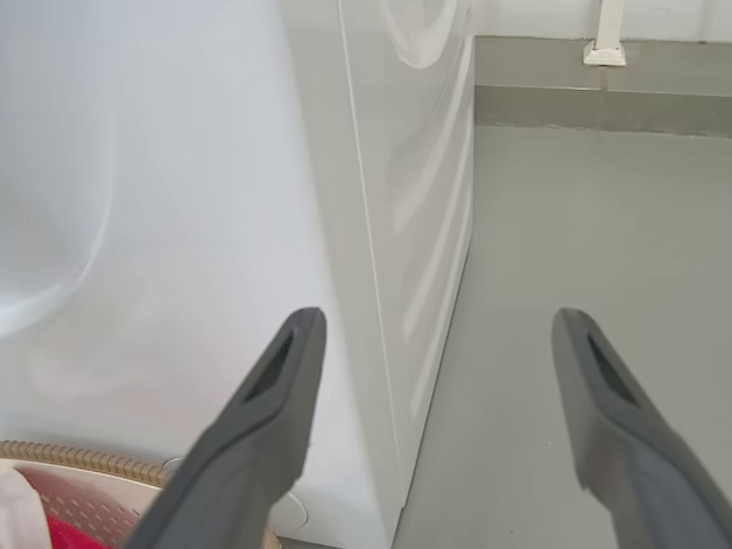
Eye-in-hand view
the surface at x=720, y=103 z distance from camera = 84.6 centimeters
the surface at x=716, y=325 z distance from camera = 58.7 centimeters
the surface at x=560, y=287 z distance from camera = 65.6 centimeters
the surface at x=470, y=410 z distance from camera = 54.0 centimeters
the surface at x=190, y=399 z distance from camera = 33.5 centimeters
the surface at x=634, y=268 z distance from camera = 66.7 centimeters
